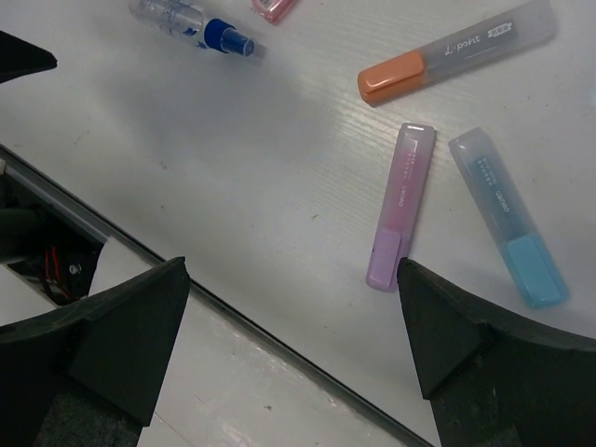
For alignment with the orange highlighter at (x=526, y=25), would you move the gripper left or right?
right

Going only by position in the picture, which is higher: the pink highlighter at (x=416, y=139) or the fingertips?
the pink highlighter at (x=416, y=139)

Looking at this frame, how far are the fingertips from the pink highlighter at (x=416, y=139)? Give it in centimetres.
14.3 cm

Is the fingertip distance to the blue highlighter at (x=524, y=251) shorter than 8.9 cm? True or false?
false

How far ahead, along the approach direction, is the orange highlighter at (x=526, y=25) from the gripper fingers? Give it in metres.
0.144 m

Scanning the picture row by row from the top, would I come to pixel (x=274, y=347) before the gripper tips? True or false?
false

